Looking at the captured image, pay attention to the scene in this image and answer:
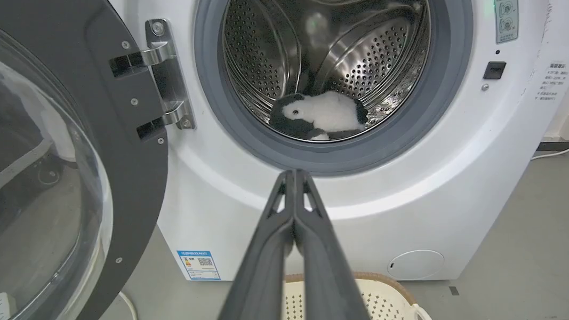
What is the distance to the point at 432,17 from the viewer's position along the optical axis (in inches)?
12.02

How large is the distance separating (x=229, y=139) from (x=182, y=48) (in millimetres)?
136

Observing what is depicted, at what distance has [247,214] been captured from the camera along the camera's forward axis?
461mm

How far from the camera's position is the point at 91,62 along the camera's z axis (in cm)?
25.0

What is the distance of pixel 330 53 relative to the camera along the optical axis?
2.237 feet

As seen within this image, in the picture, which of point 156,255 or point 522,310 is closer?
point 522,310

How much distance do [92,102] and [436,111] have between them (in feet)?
1.331

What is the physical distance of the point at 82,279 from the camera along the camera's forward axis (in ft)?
0.739

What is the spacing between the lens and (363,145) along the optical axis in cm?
43.3

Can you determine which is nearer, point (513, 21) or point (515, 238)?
point (513, 21)

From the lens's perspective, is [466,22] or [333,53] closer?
[466,22]

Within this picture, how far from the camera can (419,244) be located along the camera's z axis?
48.2 cm

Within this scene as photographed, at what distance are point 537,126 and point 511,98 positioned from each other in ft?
0.190

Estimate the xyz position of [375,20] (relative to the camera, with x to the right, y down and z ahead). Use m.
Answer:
(0.224, -0.346, 0.631)

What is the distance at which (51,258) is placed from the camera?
0.922ft

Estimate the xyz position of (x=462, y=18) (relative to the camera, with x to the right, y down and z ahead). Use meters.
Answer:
(0.202, -0.161, 0.280)

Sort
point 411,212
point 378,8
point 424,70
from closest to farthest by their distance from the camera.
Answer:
point 424,70 → point 411,212 → point 378,8

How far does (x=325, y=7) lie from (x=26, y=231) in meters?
0.675

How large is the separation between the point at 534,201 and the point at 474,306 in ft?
1.540

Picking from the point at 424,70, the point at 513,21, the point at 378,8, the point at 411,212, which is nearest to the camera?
the point at 513,21

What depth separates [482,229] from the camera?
450mm

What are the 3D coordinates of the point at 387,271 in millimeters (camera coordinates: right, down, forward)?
(220, 240, 541)

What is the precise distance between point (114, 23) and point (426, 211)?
49.4cm
